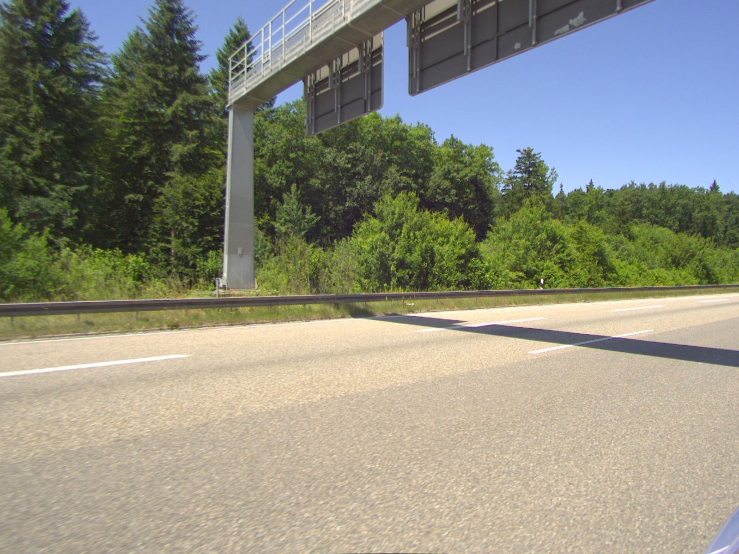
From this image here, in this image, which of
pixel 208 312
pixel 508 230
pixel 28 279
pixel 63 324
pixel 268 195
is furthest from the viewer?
pixel 268 195

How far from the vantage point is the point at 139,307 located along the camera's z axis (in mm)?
12842

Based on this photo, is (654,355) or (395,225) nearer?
(654,355)

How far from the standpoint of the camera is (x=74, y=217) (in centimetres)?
3297

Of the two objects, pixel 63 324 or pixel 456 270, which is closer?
pixel 63 324

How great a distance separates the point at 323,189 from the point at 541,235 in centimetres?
2628

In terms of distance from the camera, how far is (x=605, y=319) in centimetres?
1508

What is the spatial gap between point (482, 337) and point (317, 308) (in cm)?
730

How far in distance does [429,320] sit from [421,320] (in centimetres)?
26

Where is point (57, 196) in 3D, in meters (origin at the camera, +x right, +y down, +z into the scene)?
(-21.93, -5.47, 33.40)

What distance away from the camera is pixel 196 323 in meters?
13.4

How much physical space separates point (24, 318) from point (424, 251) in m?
17.4

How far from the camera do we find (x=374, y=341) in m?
10.1

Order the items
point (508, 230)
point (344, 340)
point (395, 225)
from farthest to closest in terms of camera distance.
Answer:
1. point (508, 230)
2. point (395, 225)
3. point (344, 340)

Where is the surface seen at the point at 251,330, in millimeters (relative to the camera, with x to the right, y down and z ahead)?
(-3155, 1372, 12471)

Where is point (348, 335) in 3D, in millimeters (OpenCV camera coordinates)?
(-497, 1368, 11200)

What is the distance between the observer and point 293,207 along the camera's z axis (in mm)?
42678

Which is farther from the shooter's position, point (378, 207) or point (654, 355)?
point (378, 207)

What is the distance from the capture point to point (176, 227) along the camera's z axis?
39833mm

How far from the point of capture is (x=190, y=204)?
40173 millimetres

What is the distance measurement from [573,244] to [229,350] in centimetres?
3167

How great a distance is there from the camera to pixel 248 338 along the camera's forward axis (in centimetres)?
1071

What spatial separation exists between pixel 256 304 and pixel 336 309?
2.85 metres
